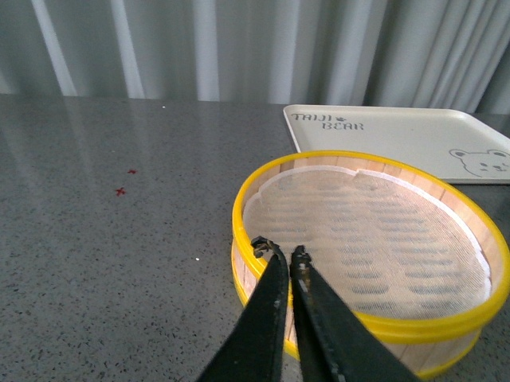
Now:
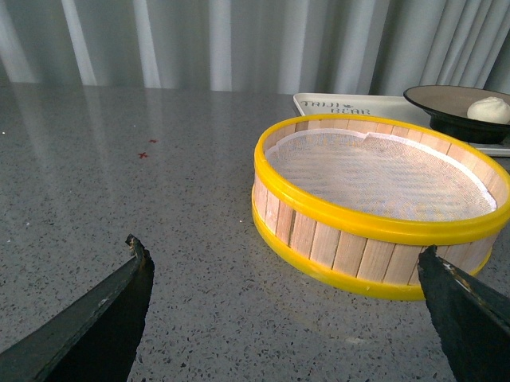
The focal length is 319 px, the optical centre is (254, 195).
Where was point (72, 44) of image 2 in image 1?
[48, 54]
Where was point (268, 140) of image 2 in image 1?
[250, 189]
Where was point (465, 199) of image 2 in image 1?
[458, 256]
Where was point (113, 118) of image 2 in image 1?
[92, 141]
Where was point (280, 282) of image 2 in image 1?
hidden
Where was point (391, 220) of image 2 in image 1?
[374, 319]
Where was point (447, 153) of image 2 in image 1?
[440, 198]
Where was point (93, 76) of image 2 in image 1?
[72, 85]
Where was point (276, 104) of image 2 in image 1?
[265, 118]
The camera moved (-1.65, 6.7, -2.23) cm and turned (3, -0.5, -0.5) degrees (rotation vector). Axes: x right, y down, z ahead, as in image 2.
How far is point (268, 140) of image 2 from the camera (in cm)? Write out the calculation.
Same point in image 1: (250, 189)
Lens distortion: small
With the camera's turn undone = (250, 189) rotated by (-3, 0.5, 0.5) degrees = (253, 206)
Parallax in y = 206 − 140 = 66 px
Pixels from centre = 206 − 195 = 11 px
Depth = (focal length × move down − pixels from centre × move ahead) / parallax = (319 × 6.7 − 11 × (-2.23)) / 66 = (2137.3 − (-24.53)) / 66 = 2161.83 / 66 = 32.8 cm
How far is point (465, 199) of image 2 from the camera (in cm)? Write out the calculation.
Same point in image 1: (458, 256)
Lens distortion: small
With the camera's turn undone = (458, 256) rotated by (-3, 0.5, 0.5) degrees = (464, 276)
Parallax in y = 276 − 199 = 77 px
Pixels from centre = 276 − 195 = 81 px
Depth = (focal length × move down − pixels from centre × move ahead) / parallax = (319 × 6.7 − 81 × (-2.23)) / 77 = (2137.3 − (-180.63)) / 77 = 2317.93 / 77 = 30.1 cm
